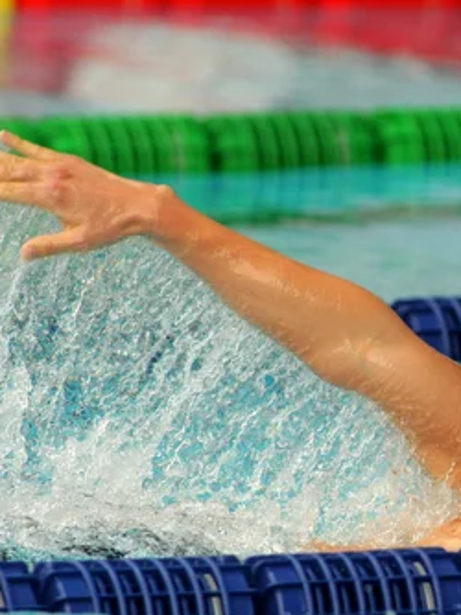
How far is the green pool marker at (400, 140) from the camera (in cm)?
1535.9
